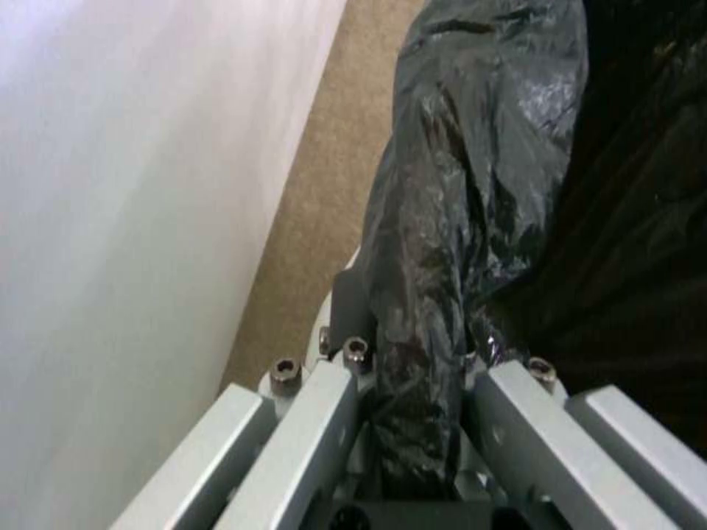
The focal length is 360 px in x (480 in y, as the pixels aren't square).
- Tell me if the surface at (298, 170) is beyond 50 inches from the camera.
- no
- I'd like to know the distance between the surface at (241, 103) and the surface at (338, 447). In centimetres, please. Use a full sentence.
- The surface at (241, 103) and the surface at (338, 447) are 24.3 centimetres apart.
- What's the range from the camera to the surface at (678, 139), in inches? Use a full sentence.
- The surface at (678, 139) appears at a camera distance of 6.4 inches.
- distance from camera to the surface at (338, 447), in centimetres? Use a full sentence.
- Along the camera's viewing axis, the surface at (338, 447) is 8.5 centimetres out.
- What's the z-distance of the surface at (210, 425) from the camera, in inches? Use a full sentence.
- Relative to the camera, the surface at (210, 425) sits at a depth of 3.1 inches.
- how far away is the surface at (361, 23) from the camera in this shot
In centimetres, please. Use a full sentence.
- From where the picture was taken, the surface at (361, 23) is about 67.0 centimetres away.
